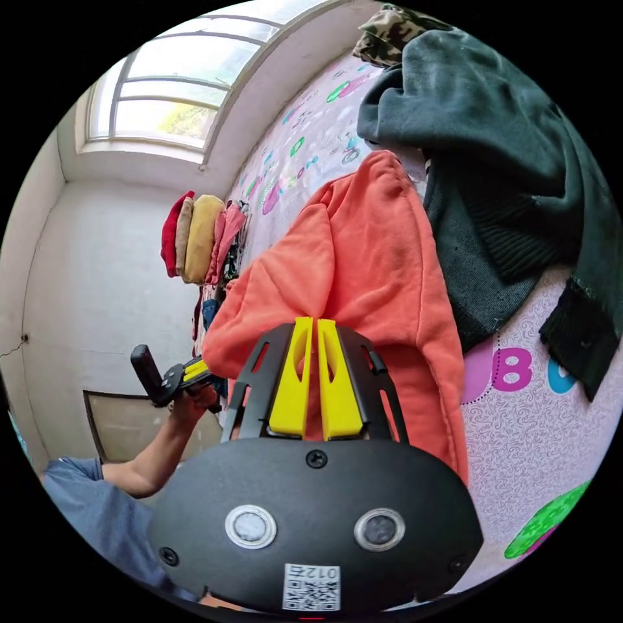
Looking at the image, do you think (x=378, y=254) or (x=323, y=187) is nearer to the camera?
(x=378, y=254)

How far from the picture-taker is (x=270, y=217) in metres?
0.604

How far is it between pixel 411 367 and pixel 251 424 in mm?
189

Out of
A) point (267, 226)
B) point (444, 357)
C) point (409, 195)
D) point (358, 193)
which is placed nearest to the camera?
point (444, 357)

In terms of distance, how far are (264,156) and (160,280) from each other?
1.892 metres

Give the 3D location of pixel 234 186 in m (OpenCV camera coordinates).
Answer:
(-0.976, -1.621, 1.786)

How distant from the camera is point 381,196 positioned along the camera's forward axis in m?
0.193

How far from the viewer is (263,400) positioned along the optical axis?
6.6 centimetres

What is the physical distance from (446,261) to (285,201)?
541 mm

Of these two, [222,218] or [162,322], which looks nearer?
[222,218]

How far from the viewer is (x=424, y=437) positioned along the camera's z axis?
0.162 metres

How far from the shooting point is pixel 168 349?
1800 millimetres

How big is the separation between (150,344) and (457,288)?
2611mm

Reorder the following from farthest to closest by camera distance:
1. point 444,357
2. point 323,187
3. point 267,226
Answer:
point 267,226
point 323,187
point 444,357

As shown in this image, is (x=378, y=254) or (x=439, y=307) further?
(x=378, y=254)

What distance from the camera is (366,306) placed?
0.223 metres

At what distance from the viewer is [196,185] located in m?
1.843

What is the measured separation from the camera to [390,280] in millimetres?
198

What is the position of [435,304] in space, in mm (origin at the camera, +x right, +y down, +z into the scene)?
(123, -13, 158)

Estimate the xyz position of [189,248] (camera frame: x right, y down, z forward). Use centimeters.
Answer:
(-57.5, -32.0, 69.7)

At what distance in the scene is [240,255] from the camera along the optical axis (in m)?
0.816

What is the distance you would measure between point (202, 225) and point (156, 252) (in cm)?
186.4

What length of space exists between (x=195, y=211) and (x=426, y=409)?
3.510ft
